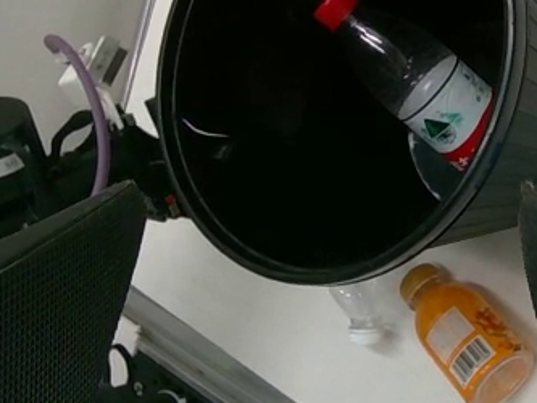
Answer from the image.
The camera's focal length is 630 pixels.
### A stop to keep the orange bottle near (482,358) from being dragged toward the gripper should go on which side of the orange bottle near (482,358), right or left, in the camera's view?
left

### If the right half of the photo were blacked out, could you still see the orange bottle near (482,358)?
no

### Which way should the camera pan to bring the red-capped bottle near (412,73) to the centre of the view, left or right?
right

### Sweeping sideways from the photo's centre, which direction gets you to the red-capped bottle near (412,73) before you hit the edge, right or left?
right

